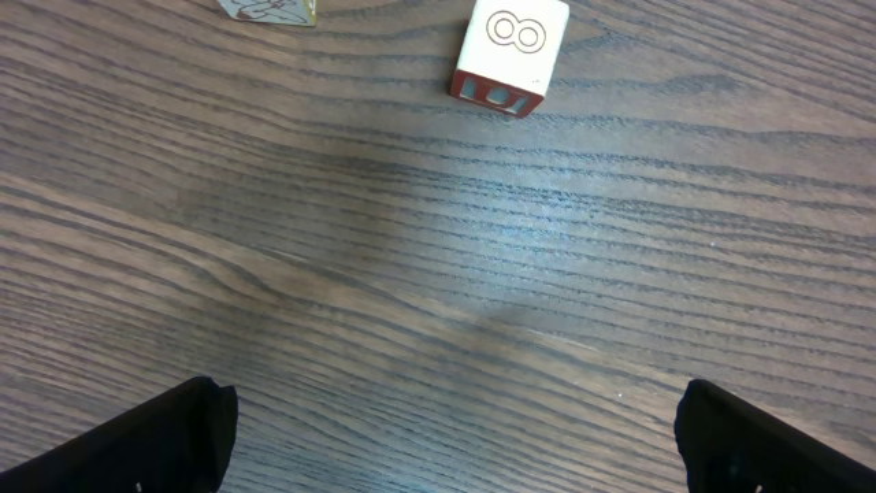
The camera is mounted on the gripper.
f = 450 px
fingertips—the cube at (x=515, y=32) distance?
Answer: 4.4 in
